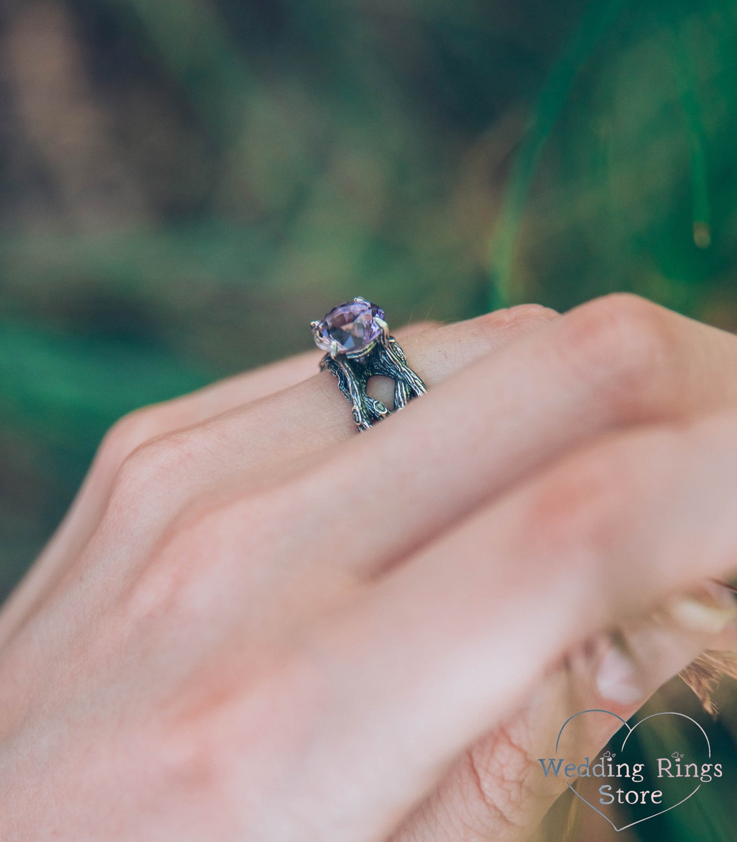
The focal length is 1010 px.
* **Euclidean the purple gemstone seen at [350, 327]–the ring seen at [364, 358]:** 0.2 in
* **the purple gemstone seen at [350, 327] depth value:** 5.1 in
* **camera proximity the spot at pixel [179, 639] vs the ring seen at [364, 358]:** the spot at pixel [179, 639]
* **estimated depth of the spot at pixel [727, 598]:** 3.5 in
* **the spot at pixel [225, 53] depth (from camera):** 6.3 in
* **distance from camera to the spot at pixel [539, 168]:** 6.2 in
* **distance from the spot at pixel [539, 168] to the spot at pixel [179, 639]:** 3.7 in
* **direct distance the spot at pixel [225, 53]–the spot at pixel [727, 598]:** 4.6 in
